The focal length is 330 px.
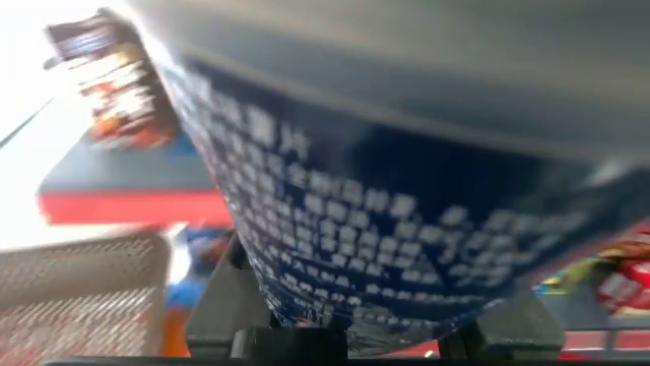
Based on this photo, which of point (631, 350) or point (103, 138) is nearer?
point (103, 138)

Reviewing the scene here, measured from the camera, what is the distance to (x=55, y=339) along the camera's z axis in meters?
0.353

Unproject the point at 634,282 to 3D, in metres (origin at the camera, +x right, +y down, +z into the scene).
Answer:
(0.561, 0.172, 0.606)

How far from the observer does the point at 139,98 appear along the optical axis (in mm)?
368

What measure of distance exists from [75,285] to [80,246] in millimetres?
56

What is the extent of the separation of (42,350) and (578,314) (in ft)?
2.803

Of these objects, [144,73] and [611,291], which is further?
[611,291]

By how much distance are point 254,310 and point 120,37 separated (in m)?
0.351

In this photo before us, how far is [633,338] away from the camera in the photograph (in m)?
0.638

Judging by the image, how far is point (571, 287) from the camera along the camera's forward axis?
65.8 centimetres

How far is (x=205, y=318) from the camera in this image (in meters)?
0.074

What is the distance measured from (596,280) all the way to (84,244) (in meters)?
0.900

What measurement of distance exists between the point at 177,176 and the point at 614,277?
0.793 metres

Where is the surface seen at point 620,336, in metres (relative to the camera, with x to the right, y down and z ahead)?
(0.560, 0.283, 0.636)

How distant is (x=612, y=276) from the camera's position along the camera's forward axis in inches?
25.29

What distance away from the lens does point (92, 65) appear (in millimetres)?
331

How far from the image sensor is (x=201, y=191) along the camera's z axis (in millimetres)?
350

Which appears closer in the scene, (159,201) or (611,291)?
(159,201)

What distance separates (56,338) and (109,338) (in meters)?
0.055

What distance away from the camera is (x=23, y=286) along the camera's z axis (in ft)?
1.178

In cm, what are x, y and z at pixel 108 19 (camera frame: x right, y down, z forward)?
(-20.5, -15.7, 30.7)
